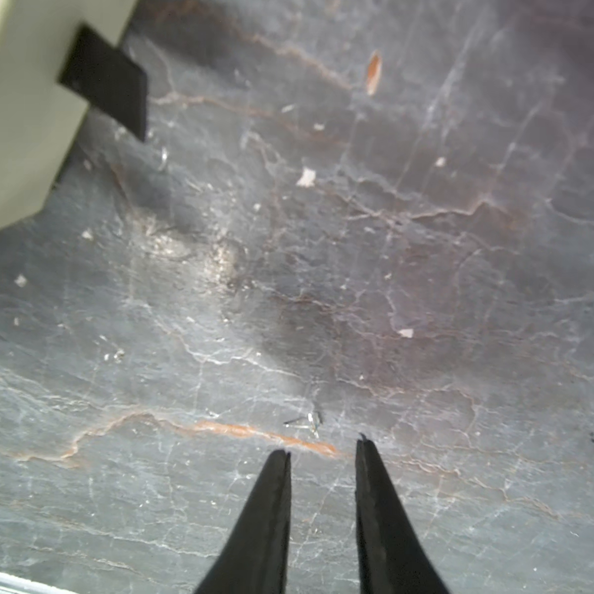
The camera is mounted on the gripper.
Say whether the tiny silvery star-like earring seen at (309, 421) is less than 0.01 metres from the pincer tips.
No
